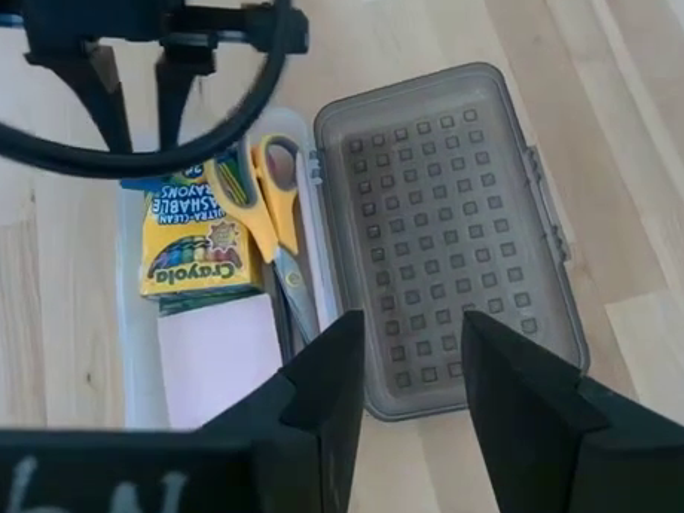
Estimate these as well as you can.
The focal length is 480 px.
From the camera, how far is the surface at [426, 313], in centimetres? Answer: 30.9
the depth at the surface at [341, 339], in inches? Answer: 3.5
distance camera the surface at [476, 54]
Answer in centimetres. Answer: 36.9
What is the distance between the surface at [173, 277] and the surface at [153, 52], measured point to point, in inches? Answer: 8.3
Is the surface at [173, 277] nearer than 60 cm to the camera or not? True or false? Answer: true
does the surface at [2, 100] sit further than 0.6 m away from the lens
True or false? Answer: false
